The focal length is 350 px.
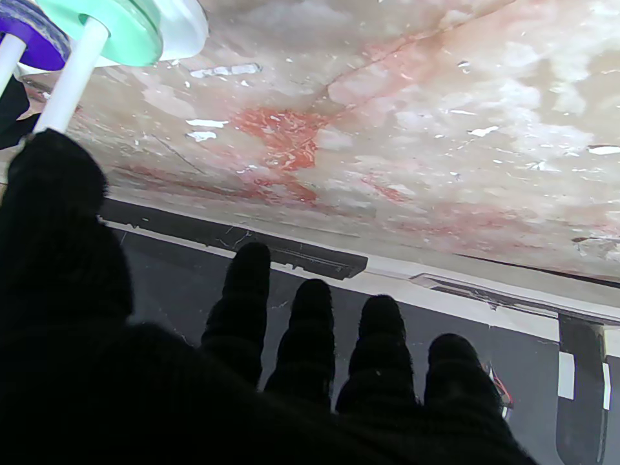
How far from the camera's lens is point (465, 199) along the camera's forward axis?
0.30 metres

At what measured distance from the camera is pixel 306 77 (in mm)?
194

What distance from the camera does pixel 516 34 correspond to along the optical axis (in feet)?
0.46

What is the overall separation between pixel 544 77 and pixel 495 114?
3.3 centimetres

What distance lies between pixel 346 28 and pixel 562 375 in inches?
21.39

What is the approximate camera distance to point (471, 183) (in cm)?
27.2

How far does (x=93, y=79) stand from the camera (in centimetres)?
24.5

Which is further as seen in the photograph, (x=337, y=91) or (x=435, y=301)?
(x=435, y=301)

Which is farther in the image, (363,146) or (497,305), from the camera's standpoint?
(497,305)

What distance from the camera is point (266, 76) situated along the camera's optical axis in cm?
20.0

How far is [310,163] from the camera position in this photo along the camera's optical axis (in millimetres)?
304

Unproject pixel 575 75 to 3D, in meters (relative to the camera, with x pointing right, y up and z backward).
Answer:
(0.110, 0.066, -0.155)

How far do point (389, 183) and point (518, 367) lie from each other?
1.220 ft

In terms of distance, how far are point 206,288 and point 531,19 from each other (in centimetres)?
58.6

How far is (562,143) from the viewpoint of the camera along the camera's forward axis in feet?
0.67

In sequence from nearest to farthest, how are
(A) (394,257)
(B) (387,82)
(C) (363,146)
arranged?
(B) (387,82)
(C) (363,146)
(A) (394,257)

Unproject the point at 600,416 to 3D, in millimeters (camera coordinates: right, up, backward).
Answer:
(362, -231, -475)

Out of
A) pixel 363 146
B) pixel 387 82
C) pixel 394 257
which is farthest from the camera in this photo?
pixel 394 257

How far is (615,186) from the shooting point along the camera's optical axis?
23.4cm

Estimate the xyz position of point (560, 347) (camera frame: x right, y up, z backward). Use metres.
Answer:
(0.337, -0.155, -0.510)

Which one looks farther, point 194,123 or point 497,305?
point 497,305

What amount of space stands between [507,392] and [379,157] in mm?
417

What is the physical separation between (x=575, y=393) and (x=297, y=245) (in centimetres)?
41.1
